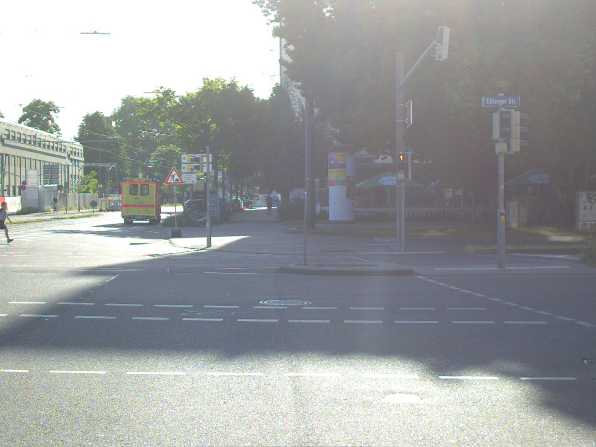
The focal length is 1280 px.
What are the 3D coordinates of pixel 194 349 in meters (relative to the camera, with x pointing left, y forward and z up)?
(1.09, 13.42, -1.31)

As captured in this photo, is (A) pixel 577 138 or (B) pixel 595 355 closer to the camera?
(B) pixel 595 355

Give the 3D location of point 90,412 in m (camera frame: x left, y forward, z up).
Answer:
(1.53, 9.42, -1.39)

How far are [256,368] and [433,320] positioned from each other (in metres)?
5.29

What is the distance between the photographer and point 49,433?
28.1 feet

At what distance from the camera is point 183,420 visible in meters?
9.05

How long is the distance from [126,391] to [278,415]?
1645mm

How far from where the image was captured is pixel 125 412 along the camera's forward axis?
9.43 m

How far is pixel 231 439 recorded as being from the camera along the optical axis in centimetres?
848

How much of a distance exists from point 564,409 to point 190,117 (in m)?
67.3

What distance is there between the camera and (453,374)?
11842 mm

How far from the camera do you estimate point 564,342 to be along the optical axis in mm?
14507

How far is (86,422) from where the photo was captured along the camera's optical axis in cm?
898

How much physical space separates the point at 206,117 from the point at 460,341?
63302 mm

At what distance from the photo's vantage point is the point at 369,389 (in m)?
10.7

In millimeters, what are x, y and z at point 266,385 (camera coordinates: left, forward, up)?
(267, 10885, -1372)

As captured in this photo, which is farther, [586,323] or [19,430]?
[586,323]

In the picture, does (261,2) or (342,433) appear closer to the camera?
(342,433)

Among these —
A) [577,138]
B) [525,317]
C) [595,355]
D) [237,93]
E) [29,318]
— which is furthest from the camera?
[237,93]

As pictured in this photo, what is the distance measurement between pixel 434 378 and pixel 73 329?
17.1 feet

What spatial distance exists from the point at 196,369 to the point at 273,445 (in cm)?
363

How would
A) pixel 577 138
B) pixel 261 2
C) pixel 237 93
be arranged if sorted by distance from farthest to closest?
pixel 237 93, pixel 261 2, pixel 577 138

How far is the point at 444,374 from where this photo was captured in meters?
11.8
